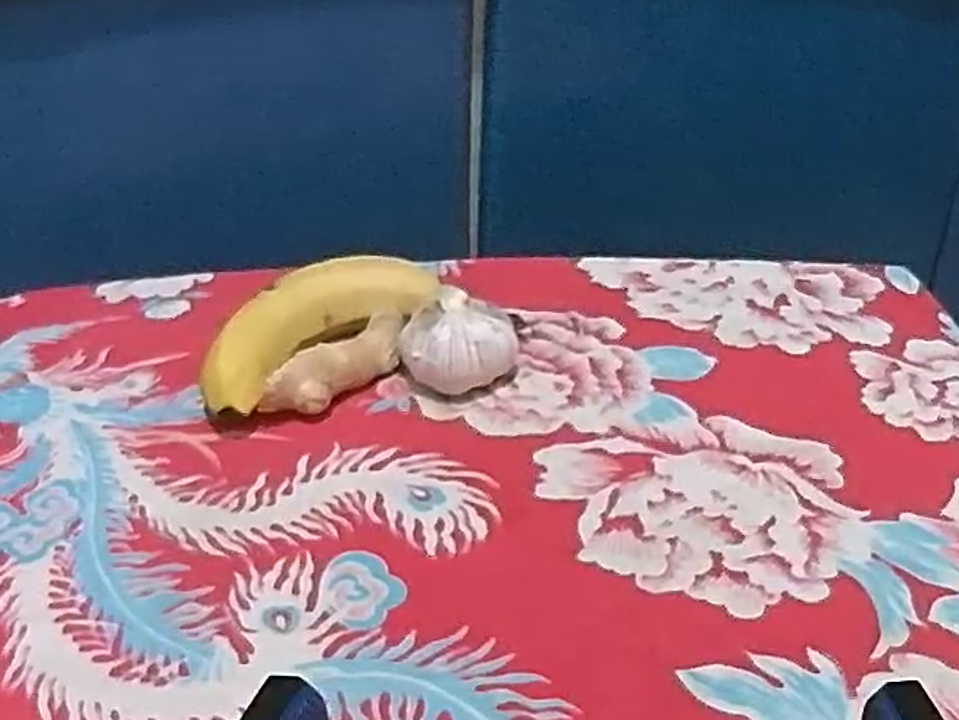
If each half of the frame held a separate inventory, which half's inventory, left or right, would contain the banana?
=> left
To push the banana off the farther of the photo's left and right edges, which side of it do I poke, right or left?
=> left
